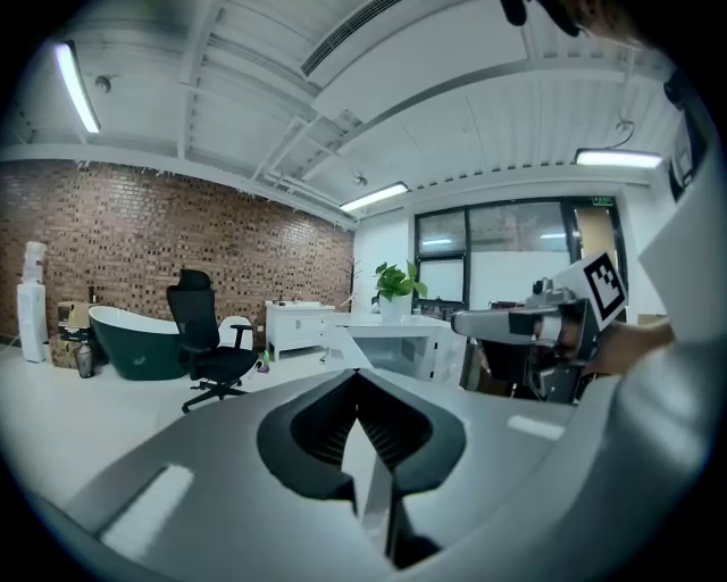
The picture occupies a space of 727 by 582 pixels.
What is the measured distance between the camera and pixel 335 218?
3308mm

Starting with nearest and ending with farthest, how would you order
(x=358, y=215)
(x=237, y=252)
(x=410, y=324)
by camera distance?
1. (x=410, y=324)
2. (x=237, y=252)
3. (x=358, y=215)

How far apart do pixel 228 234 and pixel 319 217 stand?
1.659 metres

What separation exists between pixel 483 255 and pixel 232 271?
3762 millimetres

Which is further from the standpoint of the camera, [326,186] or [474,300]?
[326,186]

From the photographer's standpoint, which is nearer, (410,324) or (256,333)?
(410,324)

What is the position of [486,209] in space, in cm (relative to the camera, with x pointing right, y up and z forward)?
(205.1, 129.6, 229.9)

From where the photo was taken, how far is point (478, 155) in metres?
1.648

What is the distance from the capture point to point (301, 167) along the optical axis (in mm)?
2247

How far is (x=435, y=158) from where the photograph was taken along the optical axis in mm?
1902

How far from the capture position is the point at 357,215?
135.57 inches

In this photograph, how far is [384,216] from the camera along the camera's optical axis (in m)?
3.307

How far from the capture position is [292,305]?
255.0 centimetres

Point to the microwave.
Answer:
[399, 341]

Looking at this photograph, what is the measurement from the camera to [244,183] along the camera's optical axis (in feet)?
6.700

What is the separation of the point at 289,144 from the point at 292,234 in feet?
4.802

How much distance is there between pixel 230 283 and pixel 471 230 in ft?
12.442

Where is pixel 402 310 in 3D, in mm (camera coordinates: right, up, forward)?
(137, -73, 558)
